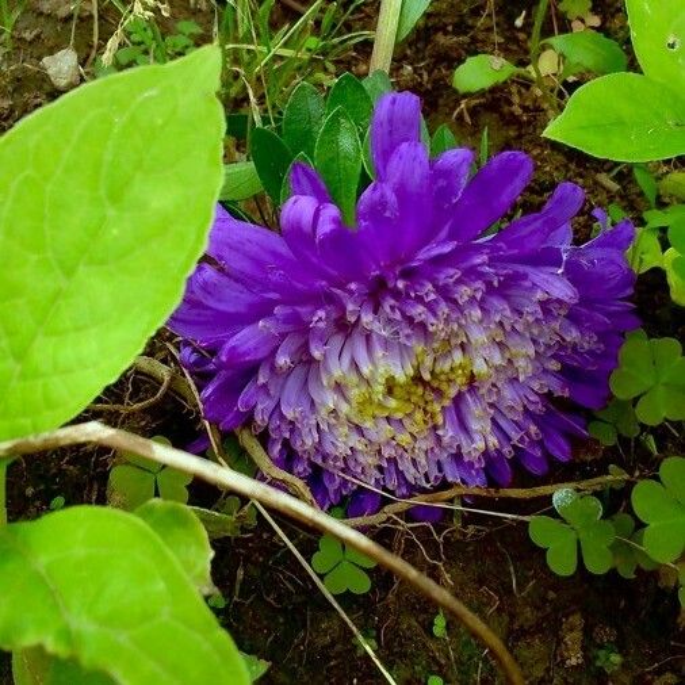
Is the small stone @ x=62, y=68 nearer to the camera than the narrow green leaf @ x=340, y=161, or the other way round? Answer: the narrow green leaf
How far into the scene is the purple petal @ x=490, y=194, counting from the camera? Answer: approx. 0.291 metres
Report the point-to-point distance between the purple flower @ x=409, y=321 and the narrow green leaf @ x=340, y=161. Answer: approx. 0.036 metres
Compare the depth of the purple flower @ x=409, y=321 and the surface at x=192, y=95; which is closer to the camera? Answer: the surface at x=192, y=95
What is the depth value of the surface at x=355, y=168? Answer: approx. 0.292 metres
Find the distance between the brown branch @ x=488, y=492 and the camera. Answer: approx. 0.329 metres
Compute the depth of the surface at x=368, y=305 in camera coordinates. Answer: approx. 0.302 metres
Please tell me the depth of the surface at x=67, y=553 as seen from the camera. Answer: approx. 0.220 metres
